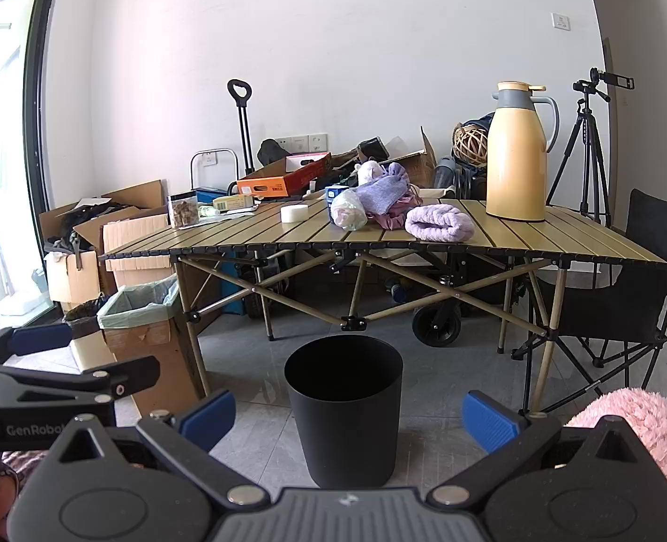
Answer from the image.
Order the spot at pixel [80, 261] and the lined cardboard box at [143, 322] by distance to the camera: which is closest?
the lined cardboard box at [143, 322]
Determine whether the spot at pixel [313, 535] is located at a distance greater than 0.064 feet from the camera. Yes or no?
yes
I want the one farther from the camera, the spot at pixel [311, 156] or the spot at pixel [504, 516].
the spot at pixel [311, 156]
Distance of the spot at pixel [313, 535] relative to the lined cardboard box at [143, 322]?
3 feet
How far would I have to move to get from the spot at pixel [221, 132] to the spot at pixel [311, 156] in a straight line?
2 feet
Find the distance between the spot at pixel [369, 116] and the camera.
5 feet
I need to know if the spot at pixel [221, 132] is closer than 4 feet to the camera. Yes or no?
no
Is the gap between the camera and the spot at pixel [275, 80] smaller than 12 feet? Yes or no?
yes
